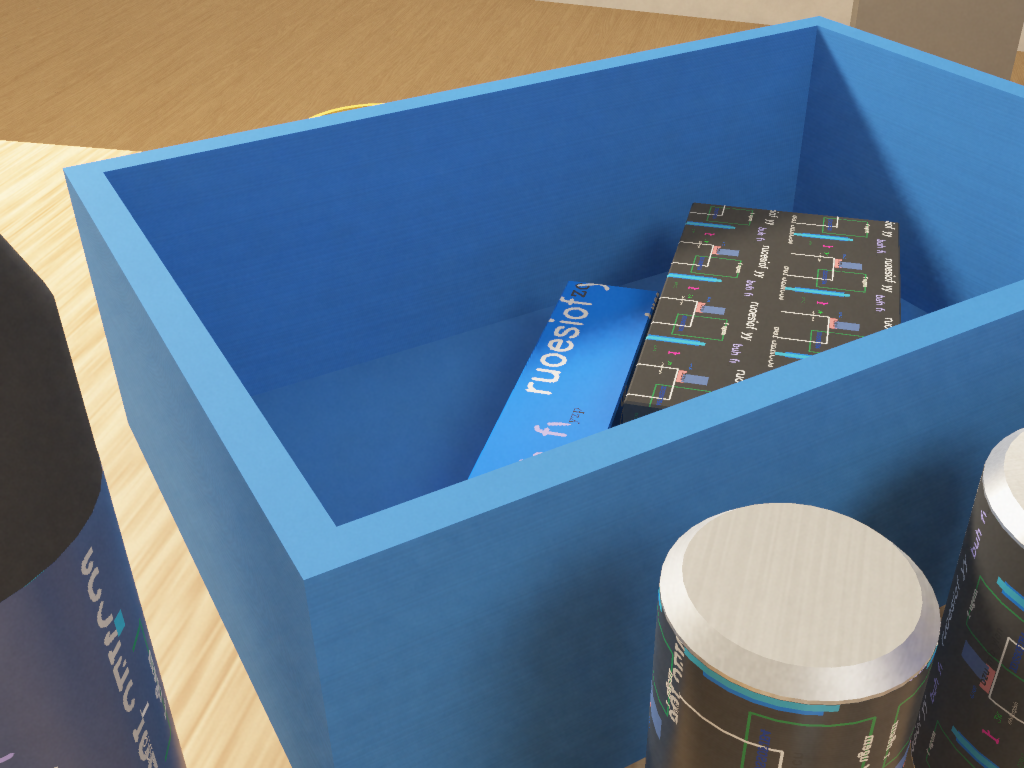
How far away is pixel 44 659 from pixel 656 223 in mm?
426

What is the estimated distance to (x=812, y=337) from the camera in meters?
0.430

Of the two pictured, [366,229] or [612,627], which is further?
[366,229]

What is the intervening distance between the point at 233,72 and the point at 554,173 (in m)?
3.141

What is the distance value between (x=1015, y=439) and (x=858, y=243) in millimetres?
222

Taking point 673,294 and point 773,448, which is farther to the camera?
point 673,294

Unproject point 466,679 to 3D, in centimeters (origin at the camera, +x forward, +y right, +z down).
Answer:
(28.0, -1.1, 7.4)

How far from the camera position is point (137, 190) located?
1.416ft

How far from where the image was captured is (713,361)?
1.369 ft

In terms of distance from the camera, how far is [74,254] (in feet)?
2.067

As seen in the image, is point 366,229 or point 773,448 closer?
point 773,448

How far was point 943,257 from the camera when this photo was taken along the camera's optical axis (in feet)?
1.755

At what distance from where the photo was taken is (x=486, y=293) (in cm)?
54.1

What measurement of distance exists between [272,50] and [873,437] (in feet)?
11.698

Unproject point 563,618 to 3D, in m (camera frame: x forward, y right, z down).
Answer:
(0.287, 0.013, 0.060)

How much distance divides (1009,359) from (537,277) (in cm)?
26.1

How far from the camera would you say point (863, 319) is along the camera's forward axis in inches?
17.36

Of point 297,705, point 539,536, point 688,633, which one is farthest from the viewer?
point 297,705

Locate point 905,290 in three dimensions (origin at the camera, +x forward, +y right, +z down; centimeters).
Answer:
(56.3, 19.9, -4.7)

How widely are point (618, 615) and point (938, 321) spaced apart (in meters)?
0.125

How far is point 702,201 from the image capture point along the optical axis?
58.3cm

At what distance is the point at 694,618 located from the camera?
0.680 feet

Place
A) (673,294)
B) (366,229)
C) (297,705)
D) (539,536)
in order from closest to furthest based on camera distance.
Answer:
(539,536) < (297,705) < (673,294) < (366,229)
